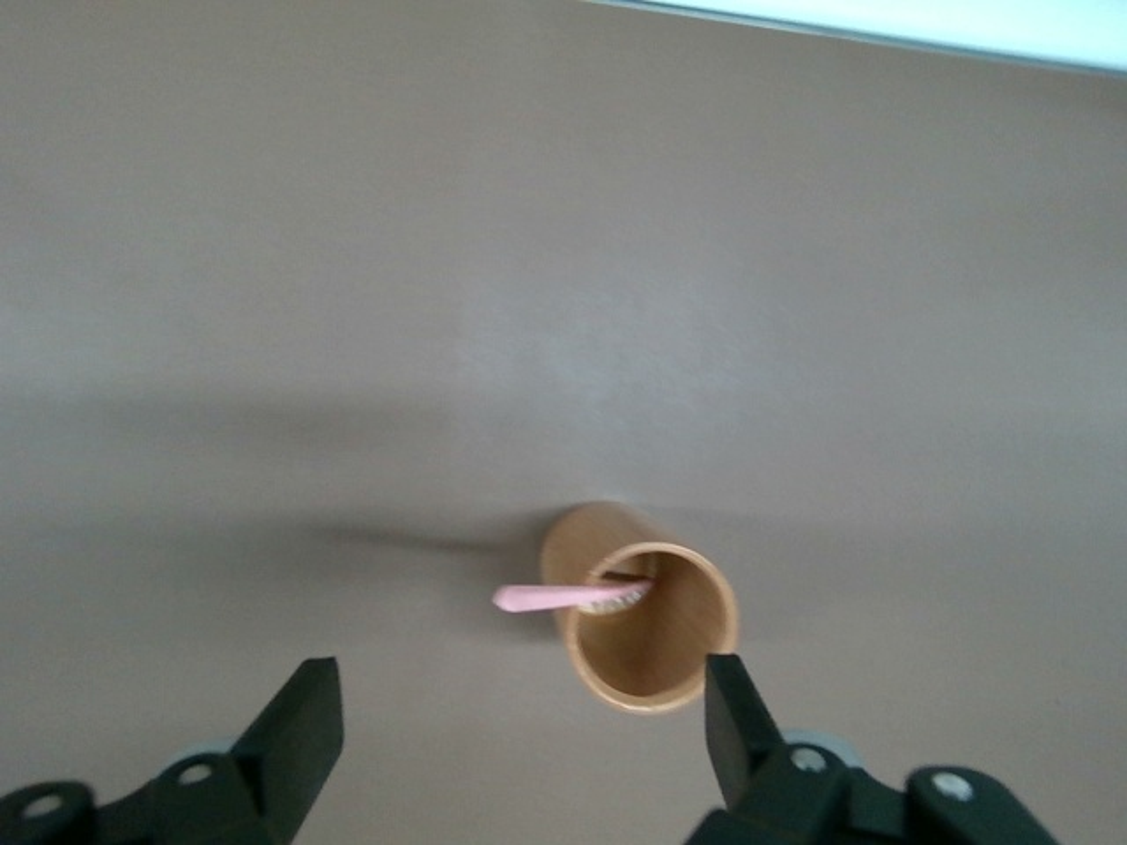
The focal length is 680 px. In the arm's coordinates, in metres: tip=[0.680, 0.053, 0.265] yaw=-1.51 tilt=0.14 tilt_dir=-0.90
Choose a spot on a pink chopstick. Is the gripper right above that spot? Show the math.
Pink chopstick: at (567, 597)
Going straight down, the gripper lands at: (499, 506)
Gap right in the image ≈ 0.024 m
Gap up in the image ≈ -0.016 m
Image right, in the arm's axes = (cos(yaw), sin(yaw)) = (cos(-1.51), sin(-1.51)) = (0.061, -0.998)
Image up, in the arm's axes = (-sin(yaw), cos(yaw)) = (0.998, 0.061)
Move = gap right × image right + gap up × image up = 0.024 × (0.061, -0.998) + (-0.016) × (0.998, 0.061) = (-0.015, -0.025) m
New position = tip + move = (0.680, 0.053) + (-0.015, -0.025) = (0.665, 0.028) m
Length of the move = √((-0.015)² + (-0.025)²) = 0.029 m
Lined up (within 0.02 m)? 0.029 ≥ 0.02, so no
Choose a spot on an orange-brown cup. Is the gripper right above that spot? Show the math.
Orange-brown cup: at (647, 627)
Going straight down, the gripper lands at: (499, 506)
Gap right in the image ≈ 0.081 m
Gap up in the image ≈ -0.065 m
Image right, in the arm's axes = (cos(yaw), sin(yaw)) = (cos(-1.51), sin(-1.51)) = (0.061, -0.998)
Image up, in the arm's axes = (-sin(yaw), cos(yaw)) = (0.998, 0.061)
Move = gap right × image right + gap up × image up = 0.081 × (0.061, -0.998) + (-0.065) × (0.998, 0.061) = (-0.060, -0.085) m
New position = tip + move = (0.680, 0.053) + (-0.060, -0.085) = (0.620, -0.032) m
Length of the move = √((-0.060)² + (-0.085)²) = 0.104 m
Lined up (within 0.02 m)? 0.104 ≥ 0.02, so no
